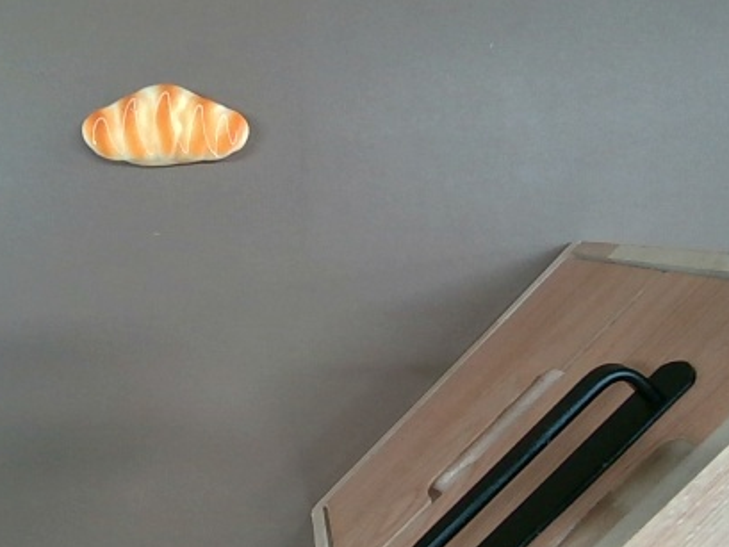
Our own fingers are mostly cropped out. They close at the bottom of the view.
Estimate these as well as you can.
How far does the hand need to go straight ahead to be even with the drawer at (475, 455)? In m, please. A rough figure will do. 0.26 metres
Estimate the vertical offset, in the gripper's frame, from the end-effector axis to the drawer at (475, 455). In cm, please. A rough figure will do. Down: 8 centimetres
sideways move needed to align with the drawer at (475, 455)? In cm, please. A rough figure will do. Right: 15 centimetres
